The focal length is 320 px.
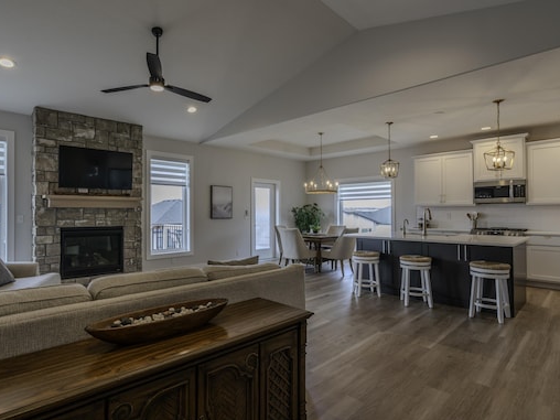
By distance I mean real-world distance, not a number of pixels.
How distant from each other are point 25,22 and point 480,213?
24.8 ft

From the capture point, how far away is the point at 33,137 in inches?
186

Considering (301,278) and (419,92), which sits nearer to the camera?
(301,278)

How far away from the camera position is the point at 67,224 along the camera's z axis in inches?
192

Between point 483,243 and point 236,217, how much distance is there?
4922mm

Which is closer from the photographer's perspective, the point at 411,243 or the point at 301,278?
the point at 301,278

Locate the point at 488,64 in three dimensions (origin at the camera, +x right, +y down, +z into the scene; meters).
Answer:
(2.06, -1.45, 3.46)

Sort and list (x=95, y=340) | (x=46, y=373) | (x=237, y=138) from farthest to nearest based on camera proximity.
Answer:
(x=237, y=138) > (x=95, y=340) > (x=46, y=373)

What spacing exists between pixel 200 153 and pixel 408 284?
4.80 m

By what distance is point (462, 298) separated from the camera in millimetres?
4502

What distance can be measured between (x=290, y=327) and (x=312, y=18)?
3681mm

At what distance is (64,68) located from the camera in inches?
153

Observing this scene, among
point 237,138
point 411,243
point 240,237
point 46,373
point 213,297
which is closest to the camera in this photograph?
point 46,373

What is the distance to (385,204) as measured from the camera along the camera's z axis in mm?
8141

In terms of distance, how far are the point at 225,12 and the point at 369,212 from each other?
599 cm

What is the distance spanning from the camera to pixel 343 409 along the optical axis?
84.8 inches

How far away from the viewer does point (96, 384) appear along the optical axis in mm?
1038

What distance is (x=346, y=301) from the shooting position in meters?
4.63

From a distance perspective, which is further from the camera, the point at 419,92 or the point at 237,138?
the point at 237,138

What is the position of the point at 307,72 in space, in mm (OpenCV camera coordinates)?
(382, -2049, 4940)

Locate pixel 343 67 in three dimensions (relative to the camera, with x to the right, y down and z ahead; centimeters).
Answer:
(84, -192, 454)

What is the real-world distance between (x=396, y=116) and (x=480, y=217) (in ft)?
9.87

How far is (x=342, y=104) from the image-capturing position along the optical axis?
14.9ft
